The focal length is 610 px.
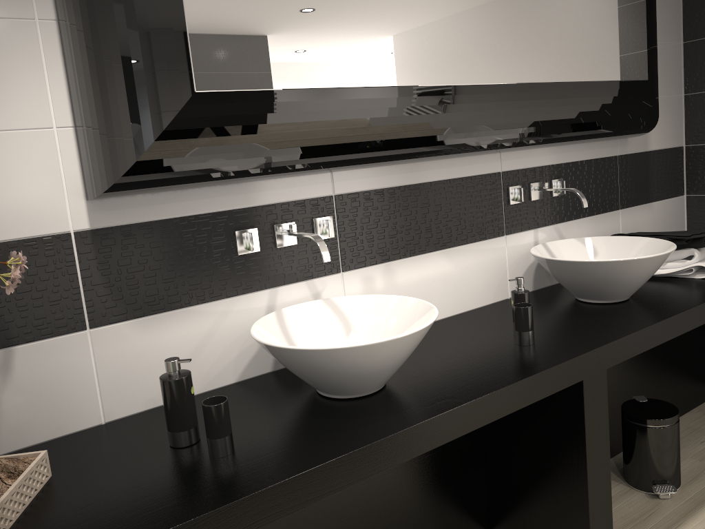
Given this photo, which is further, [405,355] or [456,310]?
[456,310]

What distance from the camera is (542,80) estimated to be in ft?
7.65

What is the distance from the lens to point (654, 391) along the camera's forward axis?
3.07 m

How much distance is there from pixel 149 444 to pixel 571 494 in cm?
139

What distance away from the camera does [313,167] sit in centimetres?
193

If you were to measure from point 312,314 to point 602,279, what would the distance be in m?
1.14

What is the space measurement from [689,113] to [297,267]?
2.56 meters

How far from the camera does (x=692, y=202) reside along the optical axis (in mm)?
3442

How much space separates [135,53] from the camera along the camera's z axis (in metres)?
1.52

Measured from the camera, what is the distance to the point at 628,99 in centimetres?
268

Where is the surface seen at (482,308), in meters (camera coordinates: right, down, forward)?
(0.55, 0.27, 2.57)

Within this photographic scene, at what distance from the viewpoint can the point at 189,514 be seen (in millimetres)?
1244

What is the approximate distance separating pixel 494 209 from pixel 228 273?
1.23m

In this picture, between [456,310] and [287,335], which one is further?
[456,310]

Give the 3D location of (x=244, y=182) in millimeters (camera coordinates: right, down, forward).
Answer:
(-347, -197, 1951)

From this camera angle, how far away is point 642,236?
284 cm

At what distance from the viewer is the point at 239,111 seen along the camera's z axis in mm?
1660

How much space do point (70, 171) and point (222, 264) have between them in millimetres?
514

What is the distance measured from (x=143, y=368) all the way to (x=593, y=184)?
2.25 m

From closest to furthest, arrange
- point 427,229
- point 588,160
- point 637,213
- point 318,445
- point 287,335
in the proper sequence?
point 318,445 → point 287,335 → point 427,229 → point 588,160 → point 637,213

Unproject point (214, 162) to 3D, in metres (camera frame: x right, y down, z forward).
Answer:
(-0.38, -0.23, 1.68)

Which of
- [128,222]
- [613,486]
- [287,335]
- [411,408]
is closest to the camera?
[411,408]

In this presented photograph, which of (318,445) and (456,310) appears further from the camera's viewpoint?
(456,310)
